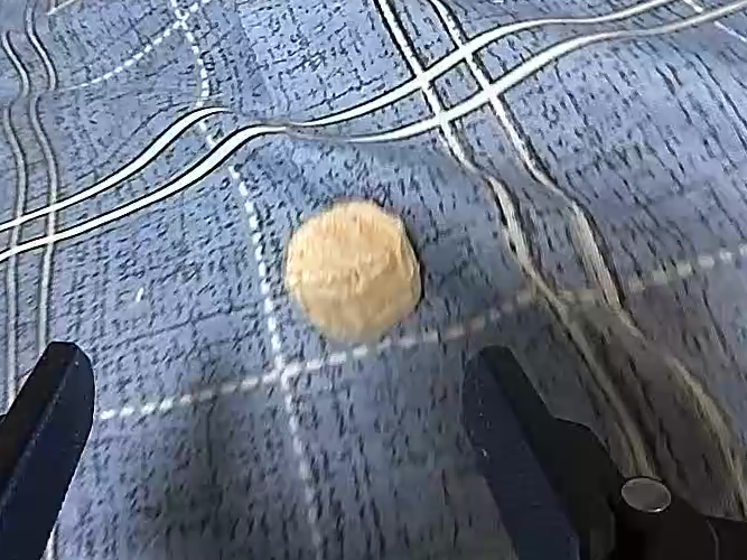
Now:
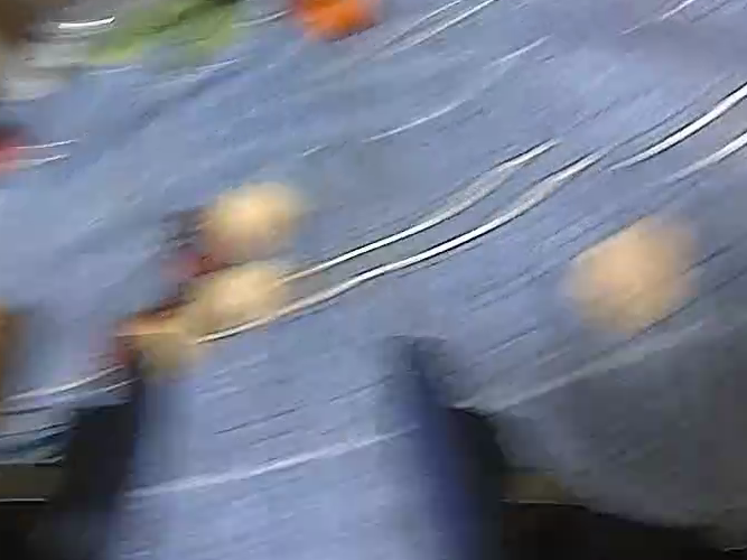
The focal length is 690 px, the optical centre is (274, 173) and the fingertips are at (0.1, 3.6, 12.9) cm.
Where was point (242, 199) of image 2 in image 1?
out of view
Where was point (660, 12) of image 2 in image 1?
out of view
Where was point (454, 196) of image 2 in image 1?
[113, 164]
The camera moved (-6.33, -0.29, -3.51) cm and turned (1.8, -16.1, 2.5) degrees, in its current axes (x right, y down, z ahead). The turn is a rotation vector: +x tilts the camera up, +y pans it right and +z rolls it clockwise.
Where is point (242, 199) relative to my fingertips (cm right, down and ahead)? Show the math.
In image 1: out of view, so can't triangulate
Depth ≈ 31.9 cm
Right of the camera = (x - centre x) * depth / focal length = (242 - 274) * 31.9 / 690 = -1.5 cm
Down from the camera = (y - centre y) * depth / focal length = (199 - 173) * 31.9 / 690 = 1.2 cm
Offset = (right, down, depth) - fingertips = (-1.5, 1.2, 31.9) - (0.1, 3.6, 12.9) = (-1.6, -2.4, 19.0) cm
If I closed now, would that point be between the fingertips? no
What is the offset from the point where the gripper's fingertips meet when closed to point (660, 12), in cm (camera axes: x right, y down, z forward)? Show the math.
In image 1: out of view, so can't triangulate
Depth ≈ 25.4 cm
Right of the camera ≈ 16.4 cm
Down from the camera ≈ -6.8 cm
Offset = (right, down, depth) - fingertips = (16.4, -6.8, 25.4) - (0.1, 3.6, 12.9) = (16.3, -10.4, 12.5) cm
If I closed now, would that point be between the fingertips? no
